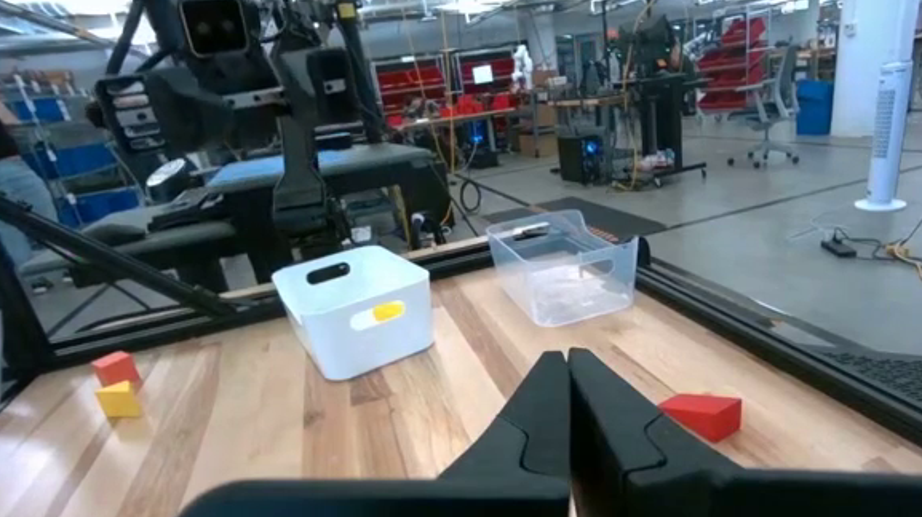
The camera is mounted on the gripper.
Question: Horizontally in the frame, is the hand to the right or left of the white bin seen at (355,332)?
Answer: Right.

Question: Taking the white bin seen at (355,332) as the fixed target, in which direction, right or left, must the red block seen at (703,412) travel within the frame?
Answer: Left.

Question: In this photo, would you say the white bin seen at (355,332) is down or up from the red block seen at (703,412)?
Answer: Up.

